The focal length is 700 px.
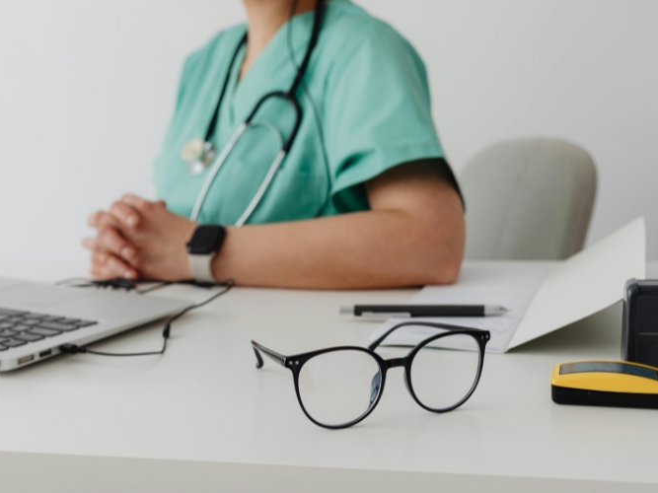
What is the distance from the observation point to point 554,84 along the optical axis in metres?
2.26

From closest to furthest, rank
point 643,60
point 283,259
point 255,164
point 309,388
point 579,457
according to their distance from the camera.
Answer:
point 579,457 < point 309,388 < point 283,259 < point 255,164 < point 643,60

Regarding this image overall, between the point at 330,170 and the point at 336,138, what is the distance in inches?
2.9

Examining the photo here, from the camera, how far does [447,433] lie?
0.34 meters

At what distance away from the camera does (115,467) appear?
32 cm

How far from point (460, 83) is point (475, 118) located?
0.13 m

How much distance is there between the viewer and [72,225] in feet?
8.86

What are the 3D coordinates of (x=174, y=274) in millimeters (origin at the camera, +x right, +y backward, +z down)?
(-186, -831, 34)

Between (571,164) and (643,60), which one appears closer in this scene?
(571,164)

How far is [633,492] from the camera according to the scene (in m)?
0.29

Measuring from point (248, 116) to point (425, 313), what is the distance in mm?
504

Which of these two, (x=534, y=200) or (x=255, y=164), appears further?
(x=534, y=200)

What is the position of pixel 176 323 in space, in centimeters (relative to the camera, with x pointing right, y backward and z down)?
(-13, -60, 7)

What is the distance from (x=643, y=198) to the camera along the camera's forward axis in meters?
2.27

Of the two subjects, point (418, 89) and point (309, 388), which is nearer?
point (309, 388)

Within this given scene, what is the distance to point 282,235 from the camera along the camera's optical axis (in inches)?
31.1

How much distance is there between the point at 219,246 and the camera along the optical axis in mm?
796

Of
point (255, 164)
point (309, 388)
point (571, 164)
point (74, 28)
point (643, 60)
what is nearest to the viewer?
point (309, 388)

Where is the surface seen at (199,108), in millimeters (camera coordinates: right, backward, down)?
(-206, -1103, -219)

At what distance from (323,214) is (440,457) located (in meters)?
0.67

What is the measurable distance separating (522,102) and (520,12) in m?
0.28

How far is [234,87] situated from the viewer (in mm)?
1065

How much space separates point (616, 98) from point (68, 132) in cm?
195
